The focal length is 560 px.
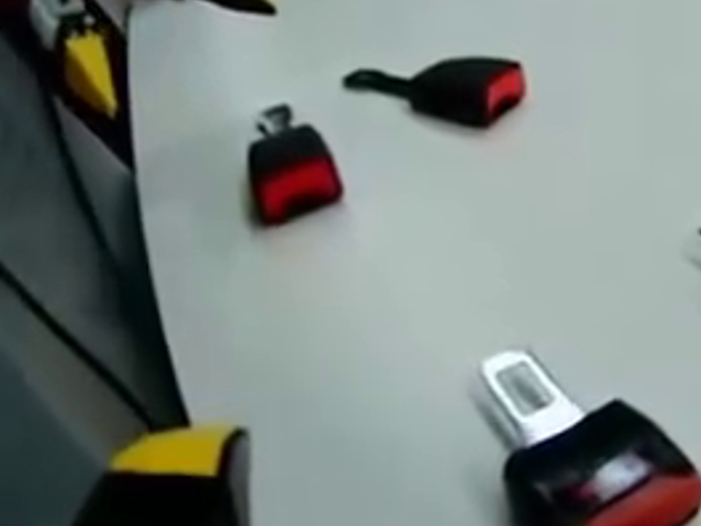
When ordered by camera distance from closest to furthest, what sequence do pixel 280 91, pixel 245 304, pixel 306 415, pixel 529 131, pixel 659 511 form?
1. pixel 659 511
2. pixel 306 415
3. pixel 245 304
4. pixel 529 131
5. pixel 280 91

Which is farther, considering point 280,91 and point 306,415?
point 280,91

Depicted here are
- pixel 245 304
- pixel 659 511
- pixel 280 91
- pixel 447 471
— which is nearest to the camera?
pixel 659 511

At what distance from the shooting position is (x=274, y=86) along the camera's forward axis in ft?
1.604

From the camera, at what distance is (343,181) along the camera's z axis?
1.113 ft

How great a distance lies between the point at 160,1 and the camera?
103.3 cm

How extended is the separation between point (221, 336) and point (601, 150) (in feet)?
0.774

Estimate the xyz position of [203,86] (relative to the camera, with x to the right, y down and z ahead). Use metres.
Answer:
(-0.156, -0.170, 0.536)

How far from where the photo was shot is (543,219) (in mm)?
269

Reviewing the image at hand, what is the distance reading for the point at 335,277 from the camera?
27.6cm

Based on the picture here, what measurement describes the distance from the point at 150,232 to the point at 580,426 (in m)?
0.285

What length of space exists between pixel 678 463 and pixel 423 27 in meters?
0.499

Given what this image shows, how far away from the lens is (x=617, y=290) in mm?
221

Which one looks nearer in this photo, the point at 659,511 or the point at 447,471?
the point at 659,511

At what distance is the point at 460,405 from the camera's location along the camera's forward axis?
0.668 feet

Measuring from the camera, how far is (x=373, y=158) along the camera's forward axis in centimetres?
35.2

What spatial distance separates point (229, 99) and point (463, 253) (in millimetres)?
314

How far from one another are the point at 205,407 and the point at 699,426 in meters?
0.195

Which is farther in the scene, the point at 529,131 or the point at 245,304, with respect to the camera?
the point at 529,131

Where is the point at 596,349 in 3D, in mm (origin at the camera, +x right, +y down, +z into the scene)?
(94, 36, 203)

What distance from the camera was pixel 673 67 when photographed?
36.1 cm

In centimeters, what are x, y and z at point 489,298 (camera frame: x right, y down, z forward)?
(6.0, 1.6, 23.9)

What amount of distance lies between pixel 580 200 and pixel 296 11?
549mm
